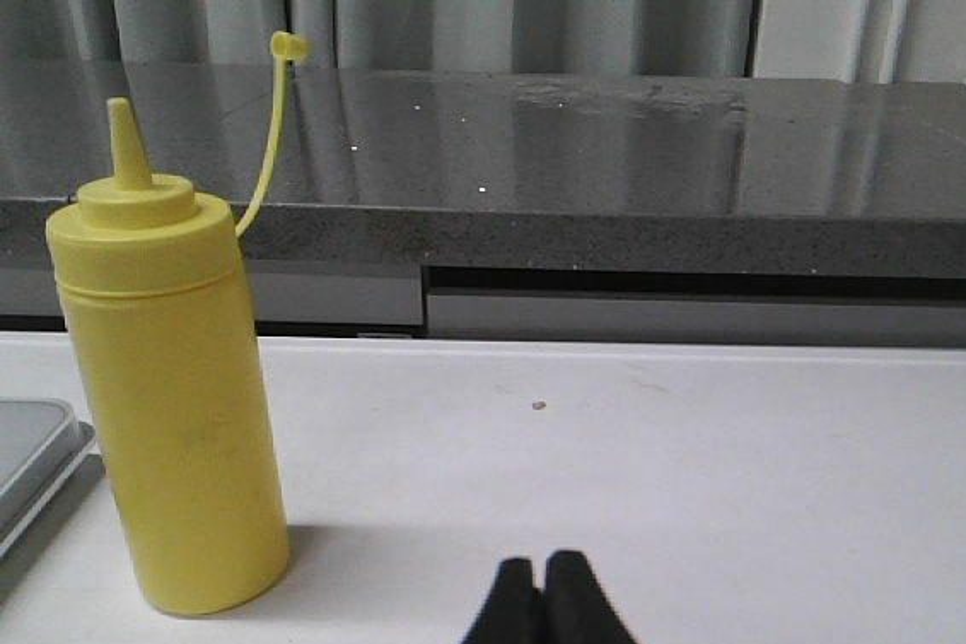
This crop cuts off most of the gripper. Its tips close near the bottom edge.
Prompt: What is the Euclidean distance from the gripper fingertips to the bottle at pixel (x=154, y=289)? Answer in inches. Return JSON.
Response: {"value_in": 8.9}

